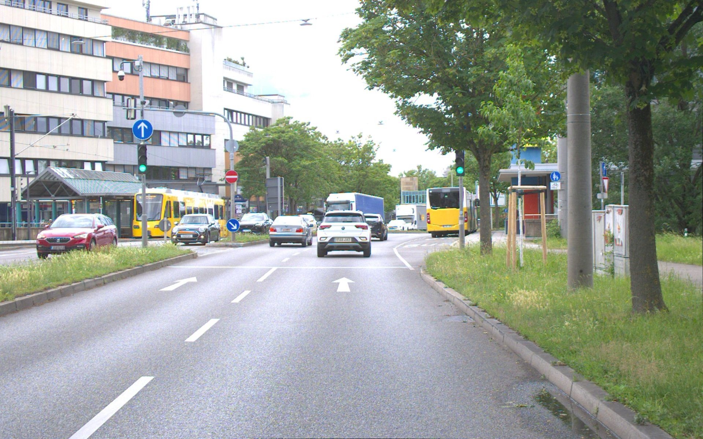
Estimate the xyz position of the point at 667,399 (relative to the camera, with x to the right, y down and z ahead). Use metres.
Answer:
(2.15, 1.24, 8.49)

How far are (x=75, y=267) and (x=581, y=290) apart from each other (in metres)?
10.1

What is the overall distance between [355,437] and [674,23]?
9.30m

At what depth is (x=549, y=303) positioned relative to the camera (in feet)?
52.8

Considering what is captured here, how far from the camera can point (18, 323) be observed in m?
16.2

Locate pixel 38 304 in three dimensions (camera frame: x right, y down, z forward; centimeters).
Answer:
(-467, 133, 1886)

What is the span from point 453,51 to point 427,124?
1.84 m

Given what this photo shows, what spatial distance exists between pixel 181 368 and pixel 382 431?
3.82 m

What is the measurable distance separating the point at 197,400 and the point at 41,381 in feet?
6.12

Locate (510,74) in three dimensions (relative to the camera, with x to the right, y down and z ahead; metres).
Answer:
(3.70, -3.21, 28.72)

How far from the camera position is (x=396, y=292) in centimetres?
2247

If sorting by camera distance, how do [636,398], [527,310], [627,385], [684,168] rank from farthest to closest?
[684,168]
[527,310]
[627,385]
[636,398]

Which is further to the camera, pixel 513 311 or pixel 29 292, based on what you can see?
pixel 29 292

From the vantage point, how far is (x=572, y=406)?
10.0 meters

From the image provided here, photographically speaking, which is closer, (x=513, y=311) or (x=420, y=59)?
(x=513, y=311)

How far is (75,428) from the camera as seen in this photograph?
28.2 ft

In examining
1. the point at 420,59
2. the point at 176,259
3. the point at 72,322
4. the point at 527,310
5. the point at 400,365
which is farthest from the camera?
the point at 176,259

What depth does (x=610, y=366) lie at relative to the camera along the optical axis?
33.5 ft

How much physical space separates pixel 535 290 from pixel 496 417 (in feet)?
29.2

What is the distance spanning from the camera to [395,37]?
2880cm

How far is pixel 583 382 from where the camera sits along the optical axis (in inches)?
386

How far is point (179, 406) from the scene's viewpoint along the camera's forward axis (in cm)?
956

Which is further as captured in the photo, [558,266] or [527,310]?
[558,266]
